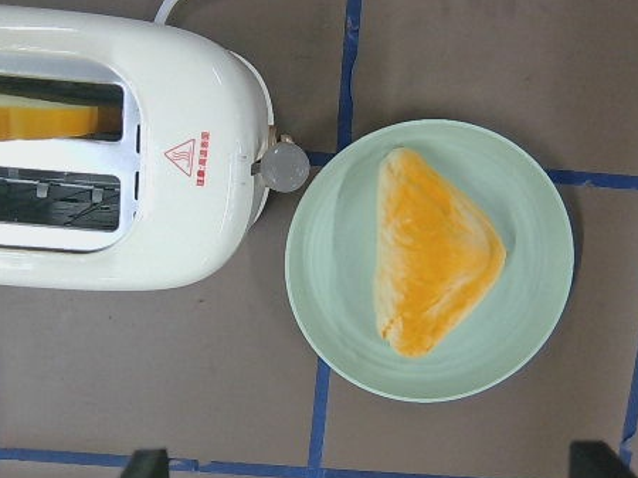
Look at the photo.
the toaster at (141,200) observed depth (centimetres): 30.8
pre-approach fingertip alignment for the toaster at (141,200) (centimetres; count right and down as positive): [-9.5, -5.4]
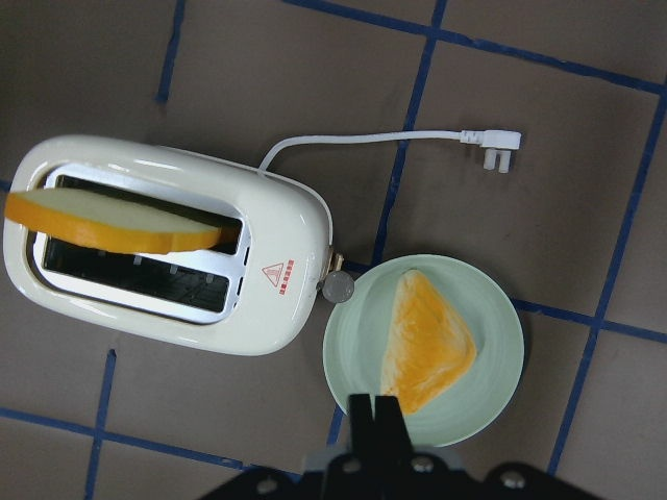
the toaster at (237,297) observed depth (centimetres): 34.1
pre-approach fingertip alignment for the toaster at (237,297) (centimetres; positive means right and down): [-8.2, -0.8]
